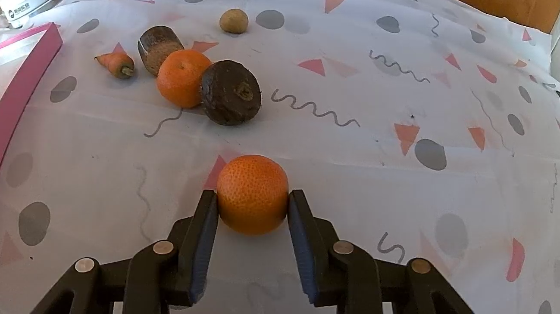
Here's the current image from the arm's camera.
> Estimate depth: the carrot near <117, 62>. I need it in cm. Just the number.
18.9
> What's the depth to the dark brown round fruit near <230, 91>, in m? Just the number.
0.159
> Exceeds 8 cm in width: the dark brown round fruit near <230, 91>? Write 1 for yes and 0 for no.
0
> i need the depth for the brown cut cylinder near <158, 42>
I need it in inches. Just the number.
7.3
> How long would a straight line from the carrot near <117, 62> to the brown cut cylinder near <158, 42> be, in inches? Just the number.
1.5
